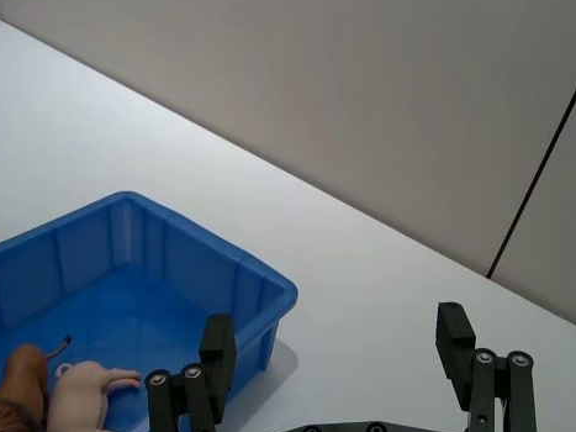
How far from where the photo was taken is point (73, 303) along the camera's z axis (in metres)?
0.39

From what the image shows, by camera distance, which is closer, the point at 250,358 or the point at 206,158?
the point at 250,358

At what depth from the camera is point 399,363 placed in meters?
0.40

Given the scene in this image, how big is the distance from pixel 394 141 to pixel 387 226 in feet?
0.34

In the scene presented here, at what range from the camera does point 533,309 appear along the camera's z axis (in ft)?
1.58

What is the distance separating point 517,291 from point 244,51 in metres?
0.43

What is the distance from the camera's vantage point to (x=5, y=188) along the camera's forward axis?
0.51m

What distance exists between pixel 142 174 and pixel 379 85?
289 mm

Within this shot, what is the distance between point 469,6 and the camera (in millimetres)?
431

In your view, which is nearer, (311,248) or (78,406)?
(78,406)

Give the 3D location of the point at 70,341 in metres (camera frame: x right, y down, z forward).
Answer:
(-0.157, 0.091, 0.365)

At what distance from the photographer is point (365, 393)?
1.215 ft

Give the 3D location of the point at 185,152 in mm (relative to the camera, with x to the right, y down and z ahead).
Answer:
(-130, -81, 628)

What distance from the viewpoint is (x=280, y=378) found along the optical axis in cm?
36.9

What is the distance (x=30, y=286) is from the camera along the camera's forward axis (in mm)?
362

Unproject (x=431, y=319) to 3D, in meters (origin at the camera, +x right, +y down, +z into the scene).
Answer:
(0.134, 0.096, 0.449)

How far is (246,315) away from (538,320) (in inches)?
11.60

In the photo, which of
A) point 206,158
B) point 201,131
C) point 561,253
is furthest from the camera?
point 201,131

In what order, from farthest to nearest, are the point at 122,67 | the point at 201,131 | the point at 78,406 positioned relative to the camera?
the point at 122,67
the point at 201,131
the point at 78,406

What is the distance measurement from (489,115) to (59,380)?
41.7cm

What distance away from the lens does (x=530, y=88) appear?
42.4 cm

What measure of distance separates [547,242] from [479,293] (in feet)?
0.28

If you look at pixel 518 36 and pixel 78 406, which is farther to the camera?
pixel 518 36
